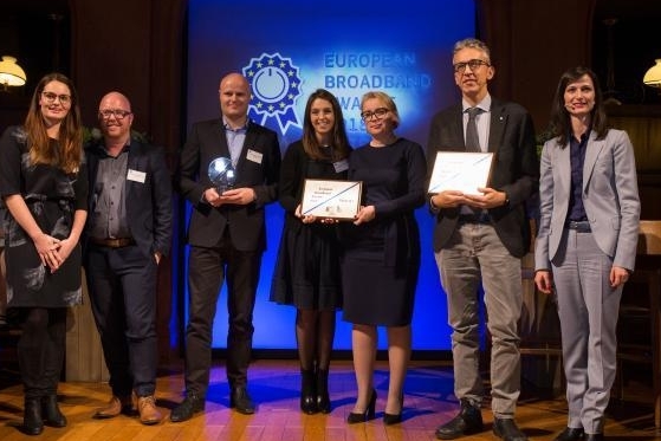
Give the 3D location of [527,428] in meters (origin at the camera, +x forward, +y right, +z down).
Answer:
(3.55, 0.93, 0.98)

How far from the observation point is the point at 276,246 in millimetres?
5554

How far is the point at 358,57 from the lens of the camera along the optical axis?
5.68 m

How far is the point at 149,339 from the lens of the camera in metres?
3.60

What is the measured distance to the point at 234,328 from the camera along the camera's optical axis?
3.88 metres

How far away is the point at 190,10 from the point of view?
5657 millimetres

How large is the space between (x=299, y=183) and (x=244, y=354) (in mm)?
927

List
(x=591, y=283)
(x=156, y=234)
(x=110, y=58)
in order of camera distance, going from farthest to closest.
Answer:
(x=110, y=58), (x=156, y=234), (x=591, y=283)

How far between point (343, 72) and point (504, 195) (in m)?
2.75

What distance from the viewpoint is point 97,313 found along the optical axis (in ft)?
11.9

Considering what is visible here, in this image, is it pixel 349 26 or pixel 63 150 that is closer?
pixel 63 150

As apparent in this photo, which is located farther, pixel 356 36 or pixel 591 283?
pixel 356 36

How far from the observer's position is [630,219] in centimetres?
304

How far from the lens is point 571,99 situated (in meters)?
3.17

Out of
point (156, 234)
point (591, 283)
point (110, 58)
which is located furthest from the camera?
point (110, 58)

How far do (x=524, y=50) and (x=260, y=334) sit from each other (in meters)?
2.80

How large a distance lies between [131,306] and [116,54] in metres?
2.40

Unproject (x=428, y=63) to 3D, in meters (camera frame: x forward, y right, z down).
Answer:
(5.66, 0.74, -1.18)

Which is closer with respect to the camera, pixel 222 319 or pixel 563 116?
pixel 563 116

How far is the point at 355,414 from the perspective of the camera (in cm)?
361

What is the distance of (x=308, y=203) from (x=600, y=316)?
4.61 ft

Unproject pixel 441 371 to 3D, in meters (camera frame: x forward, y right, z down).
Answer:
(5.21, 0.77, 1.05)

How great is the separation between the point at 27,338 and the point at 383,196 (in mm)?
1769
